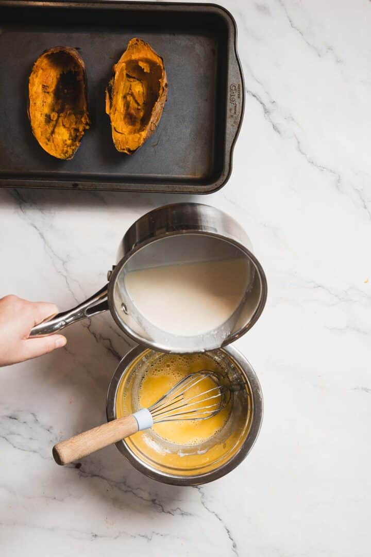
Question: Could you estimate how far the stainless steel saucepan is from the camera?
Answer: 87.7 cm

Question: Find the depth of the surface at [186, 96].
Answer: 98.2 cm

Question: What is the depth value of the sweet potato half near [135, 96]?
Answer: 97.6 cm

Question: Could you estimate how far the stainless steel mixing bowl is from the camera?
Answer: 95.2 cm

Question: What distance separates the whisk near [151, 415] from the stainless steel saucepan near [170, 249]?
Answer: 21.4 cm

